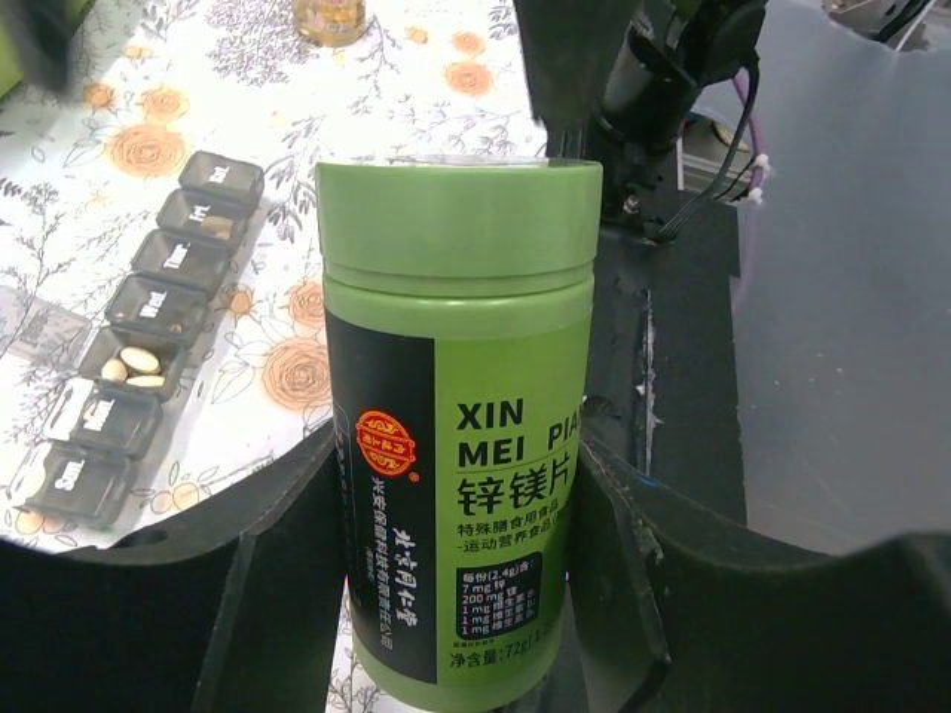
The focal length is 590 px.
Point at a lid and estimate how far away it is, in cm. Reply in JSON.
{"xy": [431, 216], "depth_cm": 8.1}
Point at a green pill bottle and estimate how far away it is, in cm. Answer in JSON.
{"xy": [461, 278], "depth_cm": 8.4}
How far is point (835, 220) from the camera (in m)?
0.426
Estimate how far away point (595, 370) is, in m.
0.330
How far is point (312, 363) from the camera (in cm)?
29.8
